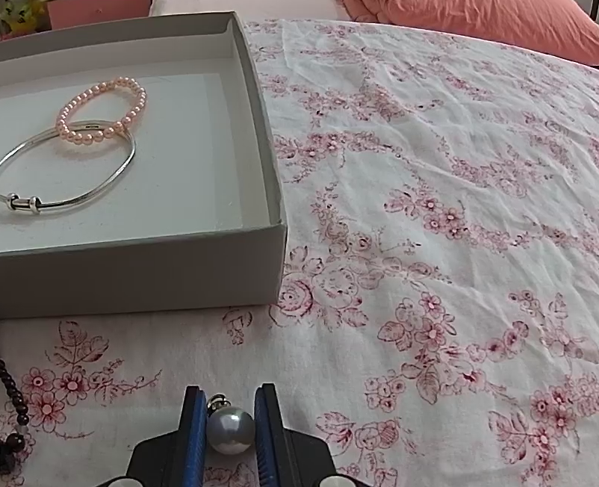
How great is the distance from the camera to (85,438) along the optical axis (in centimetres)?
11.1

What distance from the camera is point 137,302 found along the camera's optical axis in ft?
0.44

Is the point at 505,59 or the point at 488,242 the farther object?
the point at 505,59

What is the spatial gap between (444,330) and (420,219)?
0.182 ft

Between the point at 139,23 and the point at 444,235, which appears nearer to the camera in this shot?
the point at 444,235

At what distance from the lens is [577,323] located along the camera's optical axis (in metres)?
0.16

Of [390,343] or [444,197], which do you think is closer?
[390,343]

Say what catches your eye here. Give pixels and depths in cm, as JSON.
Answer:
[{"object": "floral tablecloth", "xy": [494, 249], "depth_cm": 18.1}]

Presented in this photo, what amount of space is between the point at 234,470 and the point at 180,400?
1.04 inches

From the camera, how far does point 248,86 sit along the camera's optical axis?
0.696ft

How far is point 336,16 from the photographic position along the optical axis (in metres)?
1.26

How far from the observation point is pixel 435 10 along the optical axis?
3.097ft

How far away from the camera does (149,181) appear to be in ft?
0.62

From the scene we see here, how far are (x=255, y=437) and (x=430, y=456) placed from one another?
51 mm

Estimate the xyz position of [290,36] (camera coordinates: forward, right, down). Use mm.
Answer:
(328, -2, -158)

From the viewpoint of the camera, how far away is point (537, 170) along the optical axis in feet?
0.77

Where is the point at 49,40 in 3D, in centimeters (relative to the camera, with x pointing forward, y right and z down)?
(25.0, -15.7, -13.8)

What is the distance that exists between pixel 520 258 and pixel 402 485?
0.363 ft
